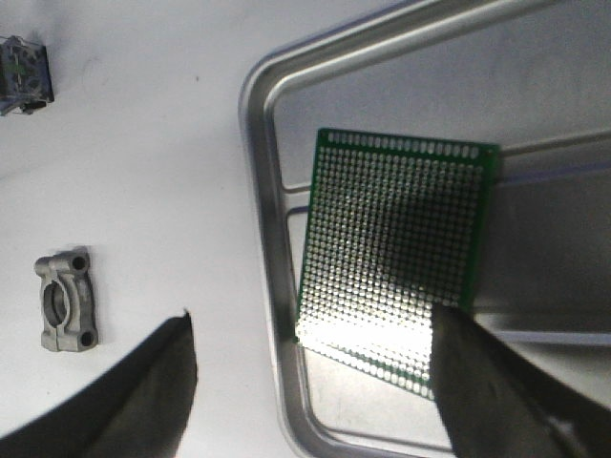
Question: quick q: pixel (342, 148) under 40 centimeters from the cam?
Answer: yes

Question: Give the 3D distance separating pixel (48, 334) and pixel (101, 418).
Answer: approx 22.5 centimeters

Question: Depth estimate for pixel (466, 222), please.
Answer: Its depth is about 13.7 centimeters.

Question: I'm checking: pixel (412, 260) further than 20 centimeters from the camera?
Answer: no

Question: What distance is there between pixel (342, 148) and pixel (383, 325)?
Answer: About 6.1 centimeters.

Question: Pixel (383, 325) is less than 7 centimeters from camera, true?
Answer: no

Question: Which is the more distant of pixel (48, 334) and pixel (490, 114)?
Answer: Pixel (48, 334).

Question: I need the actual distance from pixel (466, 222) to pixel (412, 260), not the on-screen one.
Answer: Estimated: 2.0 centimeters.

